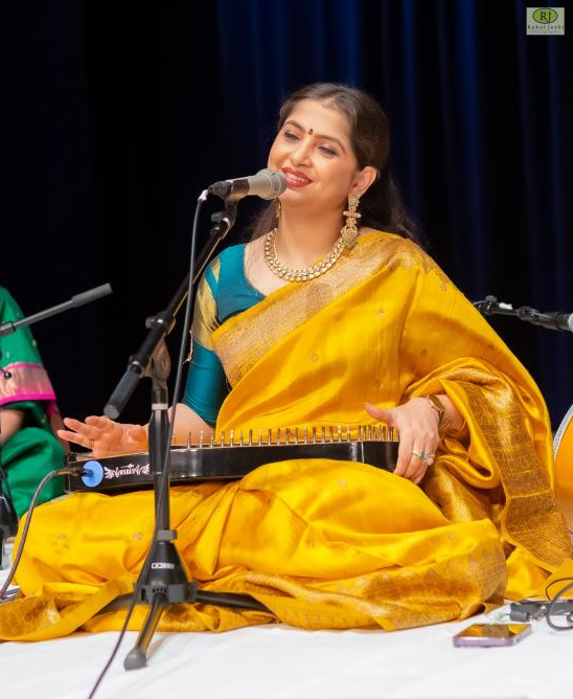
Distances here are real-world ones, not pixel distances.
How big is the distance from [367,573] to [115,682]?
0.88 m

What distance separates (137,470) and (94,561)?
21cm

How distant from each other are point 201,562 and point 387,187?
1.62m

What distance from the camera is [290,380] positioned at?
515 centimetres

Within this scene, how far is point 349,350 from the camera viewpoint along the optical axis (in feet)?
16.9

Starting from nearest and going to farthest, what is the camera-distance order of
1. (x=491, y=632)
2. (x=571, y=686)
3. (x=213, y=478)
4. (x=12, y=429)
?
(x=571, y=686) → (x=491, y=632) → (x=213, y=478) → (x=12, y=429)

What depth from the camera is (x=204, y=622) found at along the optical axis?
163 inches

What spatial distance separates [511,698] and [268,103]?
6.51 meters

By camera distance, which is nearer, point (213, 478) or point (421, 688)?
point (421, 688)

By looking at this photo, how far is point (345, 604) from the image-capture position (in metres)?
4.12

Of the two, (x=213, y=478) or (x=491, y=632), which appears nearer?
(x=491, y=632)

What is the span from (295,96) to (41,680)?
2518mm

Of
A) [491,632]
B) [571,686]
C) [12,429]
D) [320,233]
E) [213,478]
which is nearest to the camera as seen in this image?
[571,686]

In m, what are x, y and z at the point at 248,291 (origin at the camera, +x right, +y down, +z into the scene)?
(-0.09, -0.14, 5.50)

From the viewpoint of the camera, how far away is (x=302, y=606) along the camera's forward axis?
4133 millimetres

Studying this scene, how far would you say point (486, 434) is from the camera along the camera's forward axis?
16.5 ft

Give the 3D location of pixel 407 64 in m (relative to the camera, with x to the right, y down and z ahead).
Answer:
(0.49, -1.15, 9.03)

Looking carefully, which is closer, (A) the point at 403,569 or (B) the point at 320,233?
(A) the point at 403,569

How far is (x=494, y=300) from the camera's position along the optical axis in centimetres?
575

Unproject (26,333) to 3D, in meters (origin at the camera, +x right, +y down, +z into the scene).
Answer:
(-0.98, -0.06, 8.38)

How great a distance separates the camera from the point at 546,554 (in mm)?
4887

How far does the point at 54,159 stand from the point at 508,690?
6.71 m

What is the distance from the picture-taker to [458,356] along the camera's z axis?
5.36 metres
